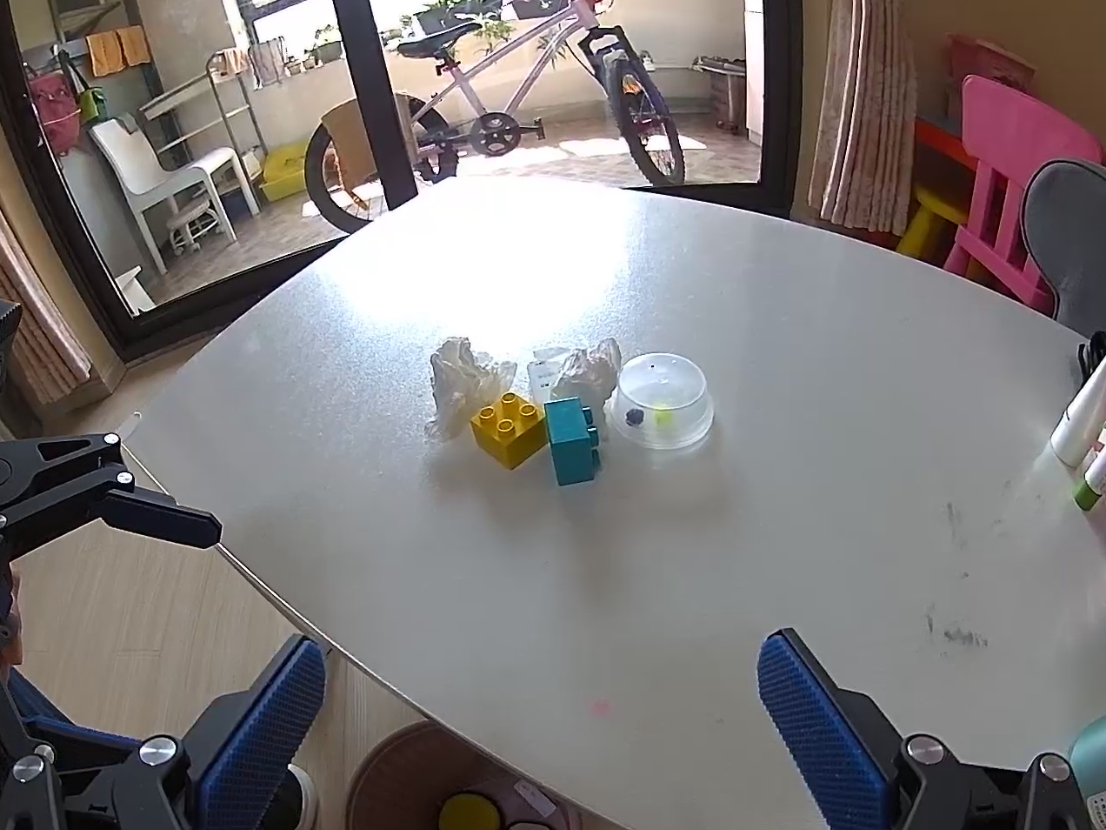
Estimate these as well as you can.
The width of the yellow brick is 3.8 cm.
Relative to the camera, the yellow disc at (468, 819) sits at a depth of 53.2 cm.
